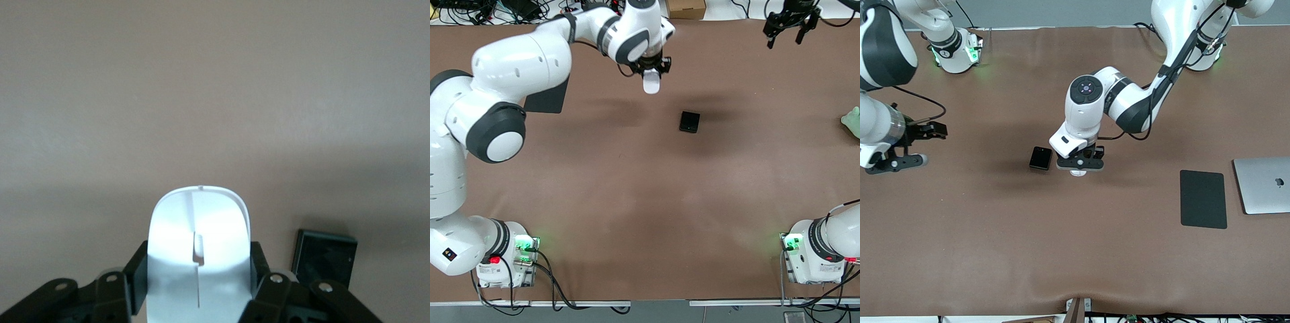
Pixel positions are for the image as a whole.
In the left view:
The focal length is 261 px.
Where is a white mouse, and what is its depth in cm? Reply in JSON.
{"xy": [198, 259], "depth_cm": 13.6}
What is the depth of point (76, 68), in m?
0.315
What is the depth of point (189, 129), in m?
0.323
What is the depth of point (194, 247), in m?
0.136
